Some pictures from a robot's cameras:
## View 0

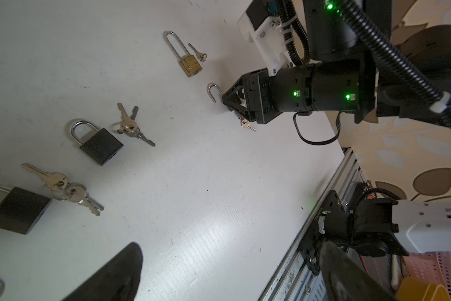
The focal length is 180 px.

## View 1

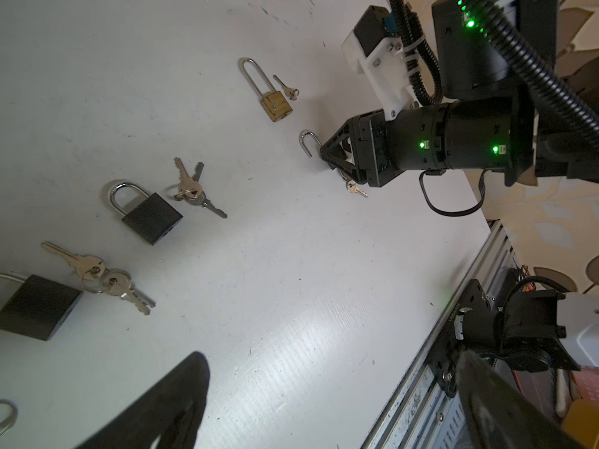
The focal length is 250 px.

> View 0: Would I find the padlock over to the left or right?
left
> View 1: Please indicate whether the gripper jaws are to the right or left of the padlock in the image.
right
